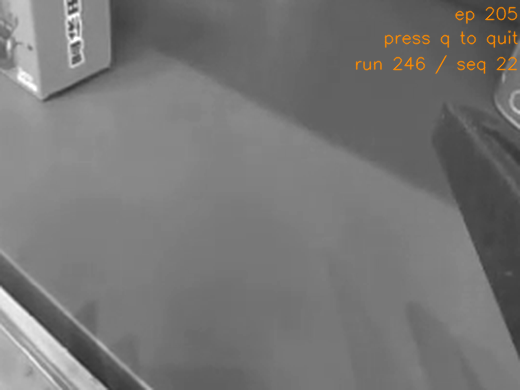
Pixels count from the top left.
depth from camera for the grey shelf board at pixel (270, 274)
23.3 cm
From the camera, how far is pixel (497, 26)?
37.9 cm
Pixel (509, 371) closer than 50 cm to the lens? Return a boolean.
True
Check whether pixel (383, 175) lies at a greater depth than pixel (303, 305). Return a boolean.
True
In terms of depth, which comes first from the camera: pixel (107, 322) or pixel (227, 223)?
Pixel (107, 322)
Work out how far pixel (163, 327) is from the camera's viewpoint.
20.9 cm
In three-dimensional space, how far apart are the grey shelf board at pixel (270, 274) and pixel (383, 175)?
7.6 cm
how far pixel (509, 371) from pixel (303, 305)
6.7 cm
